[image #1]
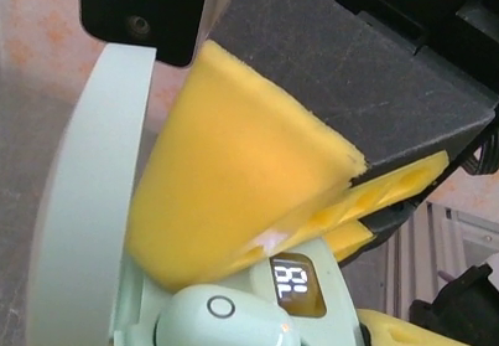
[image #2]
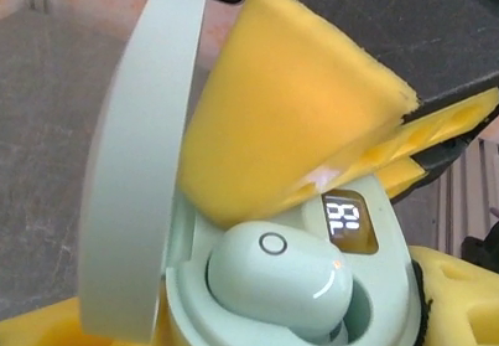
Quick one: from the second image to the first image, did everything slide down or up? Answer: Down
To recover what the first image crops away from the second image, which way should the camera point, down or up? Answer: Down
